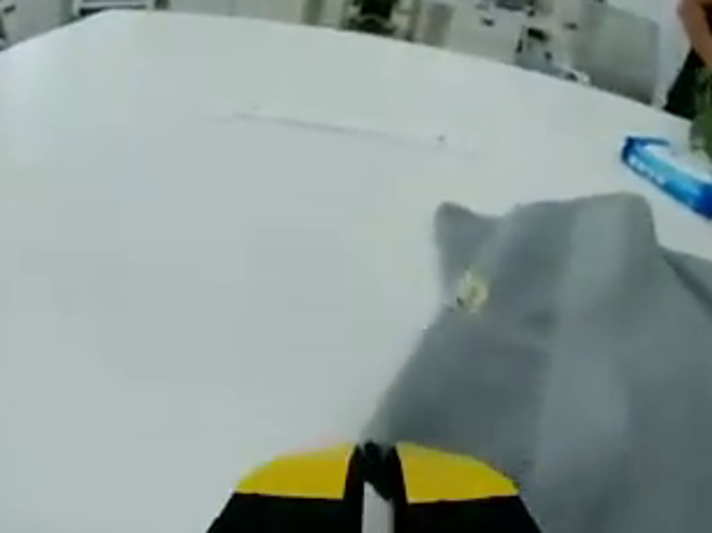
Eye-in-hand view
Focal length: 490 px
Query: Tell me the distance between the white table near x=68, y=327 and the grey towel near x=648, y=374.
Result: 12.4 inches.
Query: Would you say the grey towel near x=648, y=374 sits under 6 inches away from the camera?
Result: No.
Query: What's the distance from my viewpoint to the white table near x=68, y=327?
Result: 8.9 inches.
Query: distance camera the blue packet near x=683, y=177
Result: 20.4 inches.
